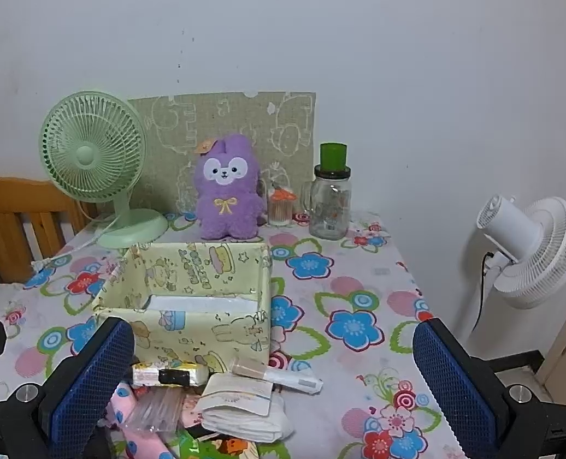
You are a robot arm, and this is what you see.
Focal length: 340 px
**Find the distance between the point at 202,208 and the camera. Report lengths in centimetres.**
66.8 centimetres, roughly.

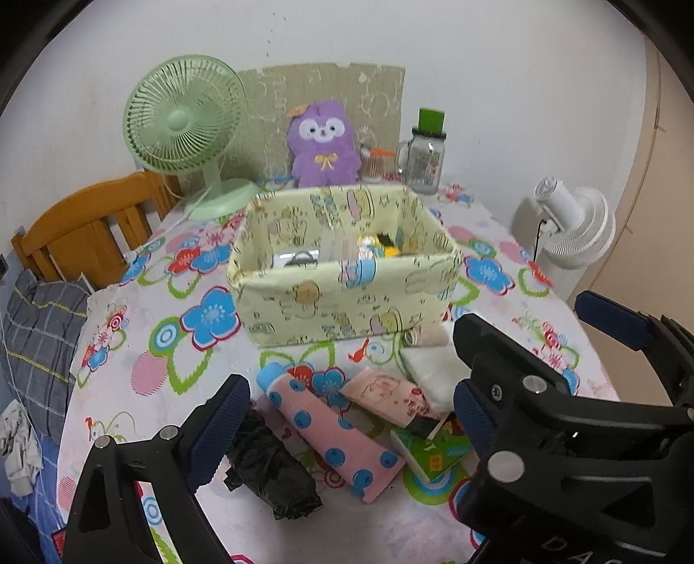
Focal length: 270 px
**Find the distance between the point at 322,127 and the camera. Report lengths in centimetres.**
44.4 centimetres, roughly.

